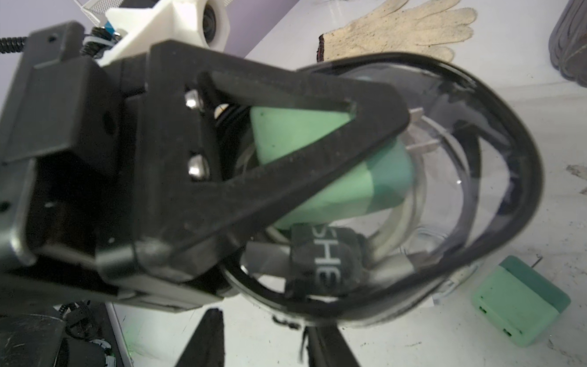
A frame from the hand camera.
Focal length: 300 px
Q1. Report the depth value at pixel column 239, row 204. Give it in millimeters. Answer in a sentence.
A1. From the viewpoint of this photo, pixel column 239, row 204 is 68 millimeters away.

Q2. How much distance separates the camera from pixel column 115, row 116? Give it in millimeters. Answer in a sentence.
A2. In camera coordinates, pixel column 115, row 116 has a depth of 72 millimeters.

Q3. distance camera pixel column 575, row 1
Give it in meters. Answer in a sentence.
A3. Measured from the camera, pixel column 575, row 1 is 0.292 meters away.

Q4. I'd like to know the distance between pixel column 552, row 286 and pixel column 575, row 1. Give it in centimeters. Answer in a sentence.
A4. distance from pixel column 552, row 286 to pixel column 575, row 1 is roughly 24.5 centimeters

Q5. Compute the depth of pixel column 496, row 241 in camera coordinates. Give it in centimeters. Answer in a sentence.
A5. Pixel column 496, row 241 is at a depth of 8.1 centimeters.

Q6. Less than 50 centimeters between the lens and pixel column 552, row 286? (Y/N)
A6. Y

